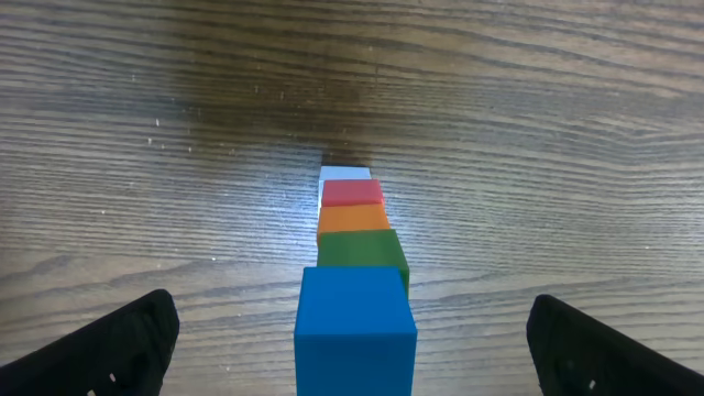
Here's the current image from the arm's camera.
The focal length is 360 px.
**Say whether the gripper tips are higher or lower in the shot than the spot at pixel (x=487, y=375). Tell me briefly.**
The gripper tips are higher in the shot.

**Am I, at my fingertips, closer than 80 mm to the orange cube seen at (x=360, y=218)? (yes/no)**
yes

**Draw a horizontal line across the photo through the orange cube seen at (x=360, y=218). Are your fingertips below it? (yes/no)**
Yes.

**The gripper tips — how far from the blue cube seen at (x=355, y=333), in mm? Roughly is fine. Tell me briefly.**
Roughly 12 mm.

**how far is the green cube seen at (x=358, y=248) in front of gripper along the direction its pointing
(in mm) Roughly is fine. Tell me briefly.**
About 25 mm.

